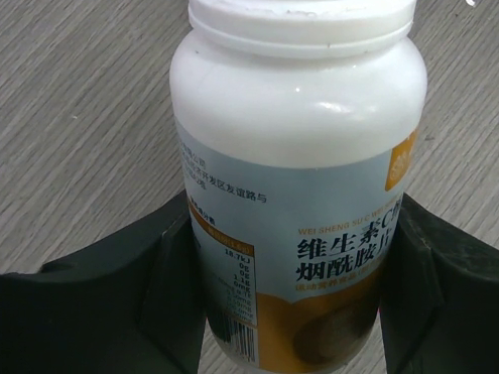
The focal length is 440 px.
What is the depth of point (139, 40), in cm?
20.1
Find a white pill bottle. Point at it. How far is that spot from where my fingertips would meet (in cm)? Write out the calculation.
Where the fingertips would meet: at (290, 187), depth ~ 14.9 cm
White pill bottle: at (298, 77), depth ~ 6.6 cm
Forward = object depth - fingertip depth = 6.6 - 14.9 = -8.3 cm
Right of the fingertips ~ 0.3 cm
Down from the fingertips ~ -2.7 cm
Straight-line distance = sqrt(forward**2 + right**2 + down**2) = sqrt((-8.3)**2 + 0.3**2 + (-2.7)**2) = 8.7 cm
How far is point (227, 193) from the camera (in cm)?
7.6
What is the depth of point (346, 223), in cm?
7.8
